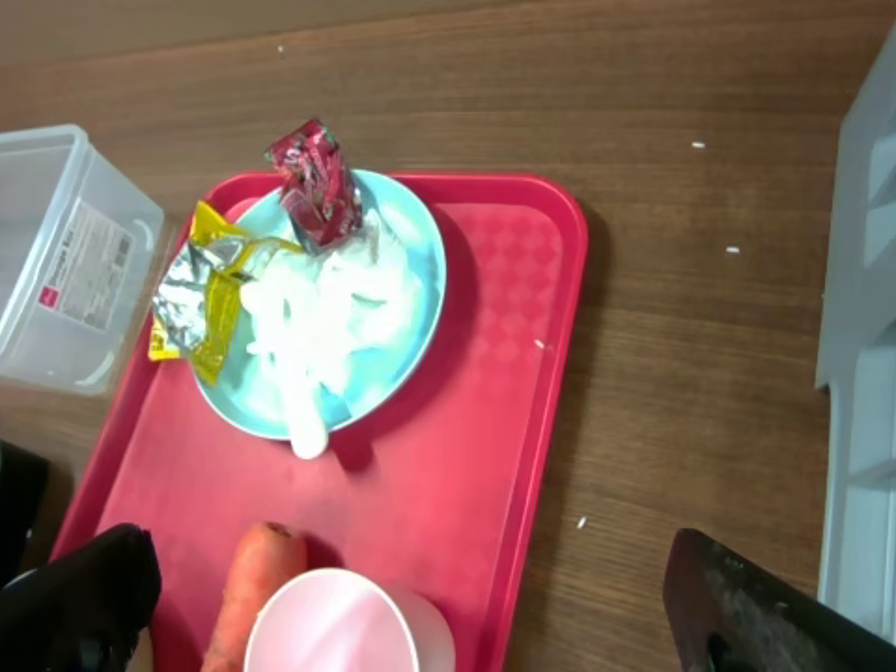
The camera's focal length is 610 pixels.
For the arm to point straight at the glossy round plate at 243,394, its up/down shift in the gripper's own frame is 0.13 metres down.
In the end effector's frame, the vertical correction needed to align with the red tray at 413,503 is 0.15 metres down.
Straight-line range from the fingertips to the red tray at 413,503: 0.24 metres.
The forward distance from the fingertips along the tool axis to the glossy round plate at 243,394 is 0.27 metres.
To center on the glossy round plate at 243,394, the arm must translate left.
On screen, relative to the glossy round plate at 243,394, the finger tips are lower.
